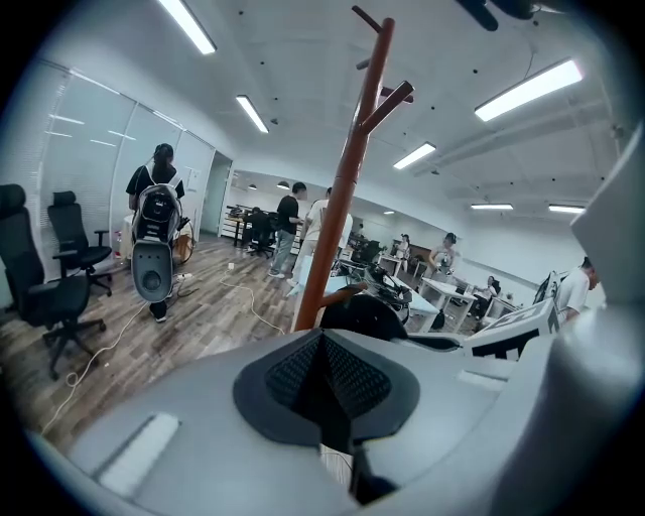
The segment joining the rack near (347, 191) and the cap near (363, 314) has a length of 0.19 m.
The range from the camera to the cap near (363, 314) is 0.23 m.
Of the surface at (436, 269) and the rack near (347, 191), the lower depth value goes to the rack near (347, 191).
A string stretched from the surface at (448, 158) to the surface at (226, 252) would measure 5.73 m.
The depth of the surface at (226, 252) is 3.19 m.
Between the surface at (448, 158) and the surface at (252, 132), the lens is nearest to the surface at (448, 158).
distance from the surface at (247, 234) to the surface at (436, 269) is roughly 4.42 m
